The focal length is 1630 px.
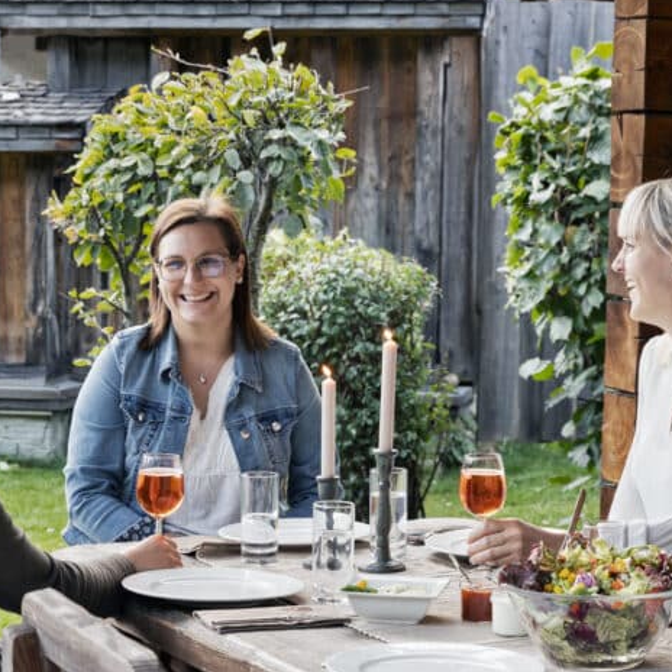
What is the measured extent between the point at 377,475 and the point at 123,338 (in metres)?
1.01

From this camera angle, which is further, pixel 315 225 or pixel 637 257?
pixel 315 225

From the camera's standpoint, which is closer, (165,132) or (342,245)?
(165,132)

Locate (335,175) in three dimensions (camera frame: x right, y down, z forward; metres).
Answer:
(0.00, -0.60, 6.13)

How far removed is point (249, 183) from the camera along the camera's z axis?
5857mm

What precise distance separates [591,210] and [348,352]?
4.27ft

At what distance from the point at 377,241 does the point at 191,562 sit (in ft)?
22.5

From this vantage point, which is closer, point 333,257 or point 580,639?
point 580,639

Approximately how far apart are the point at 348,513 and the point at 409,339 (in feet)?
14.1

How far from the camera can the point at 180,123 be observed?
5.94m

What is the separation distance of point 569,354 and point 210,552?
134 inches

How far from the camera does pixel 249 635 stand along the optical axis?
102 inches

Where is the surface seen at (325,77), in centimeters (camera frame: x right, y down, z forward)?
(-7, -158, 996)

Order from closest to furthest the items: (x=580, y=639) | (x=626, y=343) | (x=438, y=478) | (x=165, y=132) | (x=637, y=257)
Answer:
(x=580, y=639) → (x=637, y=257) → (x=626, y=343) → (x=165, y=132) → (x=438, y=478)

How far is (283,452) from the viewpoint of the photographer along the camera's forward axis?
3841 millimetres

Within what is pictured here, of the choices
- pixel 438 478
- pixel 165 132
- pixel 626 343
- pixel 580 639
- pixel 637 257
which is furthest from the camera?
pixel 438 478

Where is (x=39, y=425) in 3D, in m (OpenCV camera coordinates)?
(-1.78, 0.54, 9.77)

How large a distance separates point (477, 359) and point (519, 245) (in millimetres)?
3580

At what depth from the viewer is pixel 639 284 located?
354cm

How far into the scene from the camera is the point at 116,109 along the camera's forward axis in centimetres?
634

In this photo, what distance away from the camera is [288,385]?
3.88 meters

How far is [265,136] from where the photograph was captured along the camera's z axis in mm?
5898

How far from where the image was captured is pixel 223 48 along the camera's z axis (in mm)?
9988
